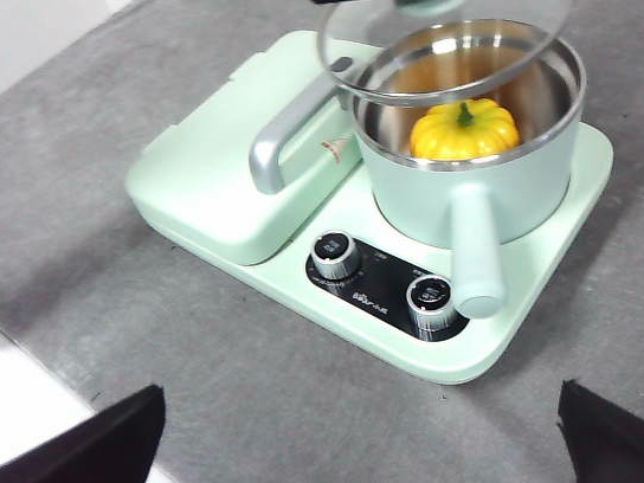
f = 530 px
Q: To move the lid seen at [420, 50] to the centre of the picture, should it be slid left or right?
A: Left
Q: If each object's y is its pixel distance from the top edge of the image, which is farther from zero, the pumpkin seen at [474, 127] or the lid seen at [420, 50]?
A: The pumpkin
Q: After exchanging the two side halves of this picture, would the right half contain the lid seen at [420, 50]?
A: No
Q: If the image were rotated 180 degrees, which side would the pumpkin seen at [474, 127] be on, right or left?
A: Left
